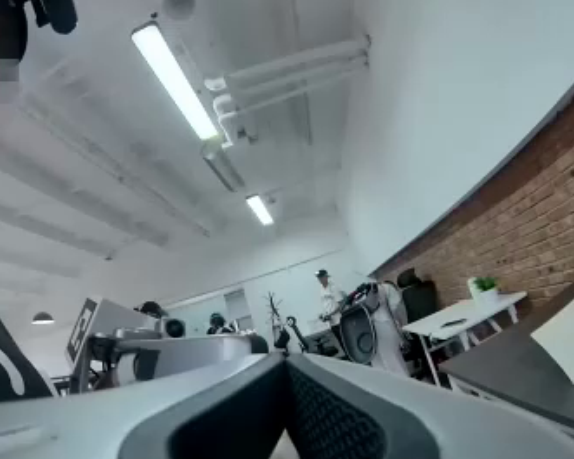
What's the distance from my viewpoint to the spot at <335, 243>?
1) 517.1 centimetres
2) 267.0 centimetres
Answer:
1) 517.1 centimetres
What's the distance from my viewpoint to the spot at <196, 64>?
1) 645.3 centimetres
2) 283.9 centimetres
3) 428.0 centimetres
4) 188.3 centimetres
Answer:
4) 188.3 centimetres
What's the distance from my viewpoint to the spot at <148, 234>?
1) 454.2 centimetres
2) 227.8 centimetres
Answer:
1) 454.2 centimetres
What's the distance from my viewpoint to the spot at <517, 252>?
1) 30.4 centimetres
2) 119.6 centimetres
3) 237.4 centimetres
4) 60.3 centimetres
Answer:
2) 119.6 centimetres
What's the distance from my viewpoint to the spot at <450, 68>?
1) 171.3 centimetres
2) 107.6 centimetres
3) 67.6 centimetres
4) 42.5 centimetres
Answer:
2) 107.6 centimetres
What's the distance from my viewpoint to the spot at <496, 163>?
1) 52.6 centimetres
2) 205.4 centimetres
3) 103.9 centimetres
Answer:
3) 103.9 centimetres
